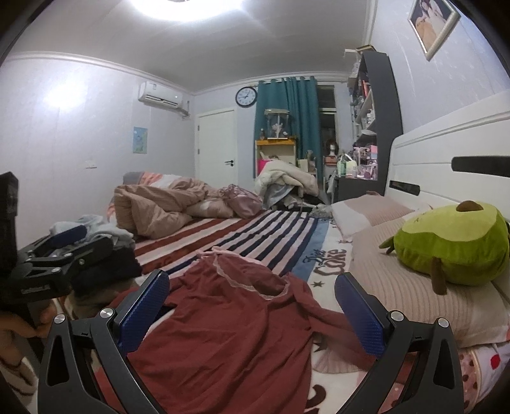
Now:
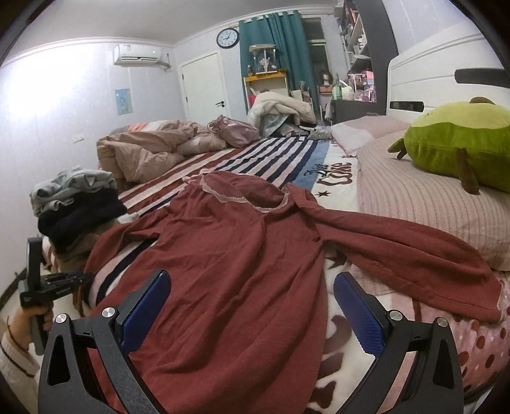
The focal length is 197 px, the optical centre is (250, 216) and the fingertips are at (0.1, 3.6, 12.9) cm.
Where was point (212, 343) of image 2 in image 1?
[228, 398]
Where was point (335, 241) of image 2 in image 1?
[321, 333]
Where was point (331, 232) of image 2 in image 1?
[319, 325]
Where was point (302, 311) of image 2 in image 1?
[293, 381]
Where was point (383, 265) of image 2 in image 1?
[355, 352]
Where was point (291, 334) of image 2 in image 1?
[284, 395]
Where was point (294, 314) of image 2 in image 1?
[287, 382]
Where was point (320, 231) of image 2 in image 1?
[311, 322]
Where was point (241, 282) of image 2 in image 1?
[249, 358]
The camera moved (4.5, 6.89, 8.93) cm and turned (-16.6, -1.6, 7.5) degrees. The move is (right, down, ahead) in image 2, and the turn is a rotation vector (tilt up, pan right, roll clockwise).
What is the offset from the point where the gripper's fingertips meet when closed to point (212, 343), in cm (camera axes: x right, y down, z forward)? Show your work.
Match in image 1: (228, 398)
Lens distortion: too large to triangulate
Estimated depth: about 17.4 cm
Right of the camera: about -4.0 cm
Down from the camera: about 13.4 cm
Offset = (right, down, depth) - fingertips = (-4.0, 13.4, 17.4) - (0.1, 3.6, 12.9) = (-4.1, 9.8, 4.5) cm
Would closing now pinch that exact spot? no
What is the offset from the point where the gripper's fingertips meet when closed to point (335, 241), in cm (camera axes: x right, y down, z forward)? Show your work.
Match in image 1: (321, 333)
Lens distortion: too large to triangulate
Estimated depth: about 25.9 cm
Right of the camera: about 12.0 cm
Down from the camera: about 3.5 cm
Offset = (right, down, depth) - fingertips = (12.0, 3.5, 25.9) - (0.1, 3.6, 12.9) = (11.9, -0.1, 13.0) cm
Would closing now pinch that exact spot? no
